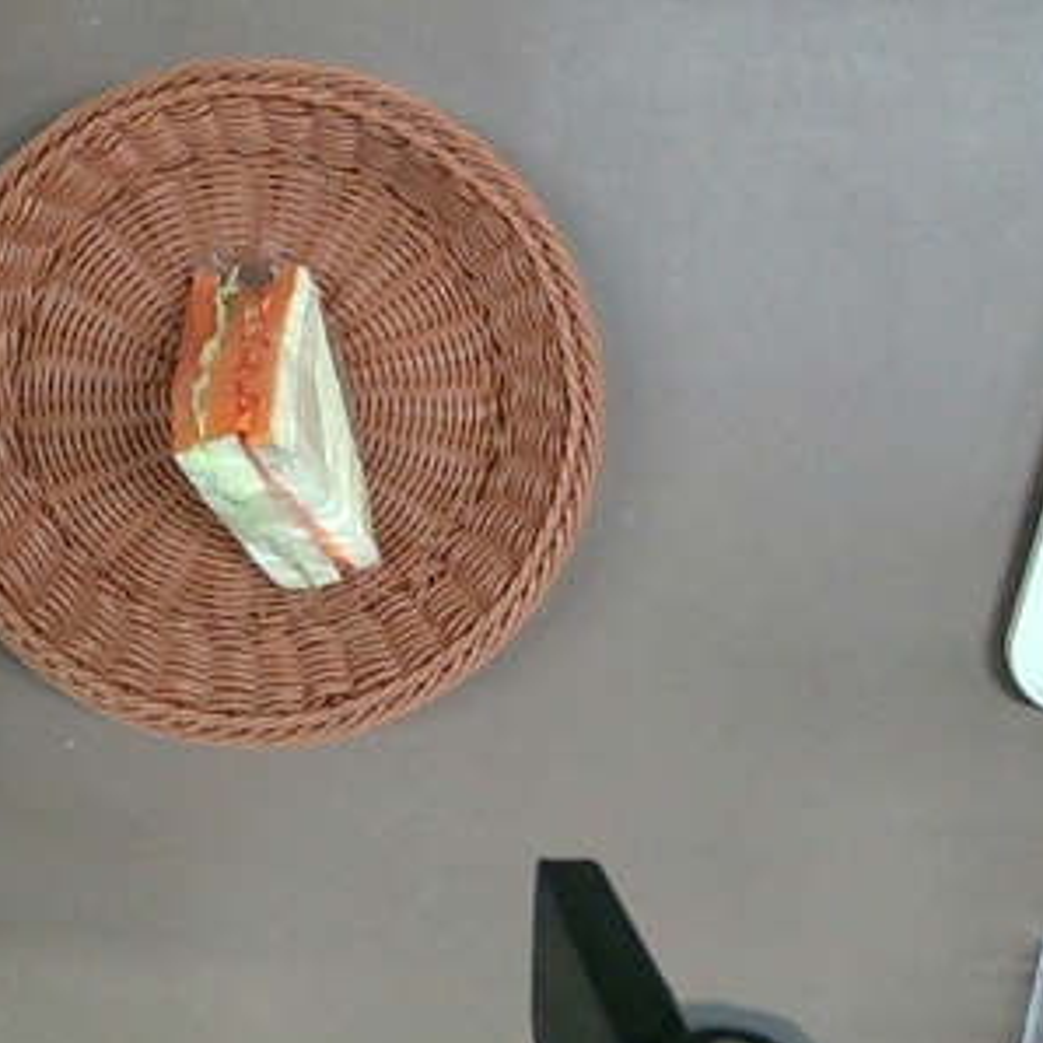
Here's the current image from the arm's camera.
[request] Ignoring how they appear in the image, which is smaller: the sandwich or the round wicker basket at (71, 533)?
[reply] sandwich
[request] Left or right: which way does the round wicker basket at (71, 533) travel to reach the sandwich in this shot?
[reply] right
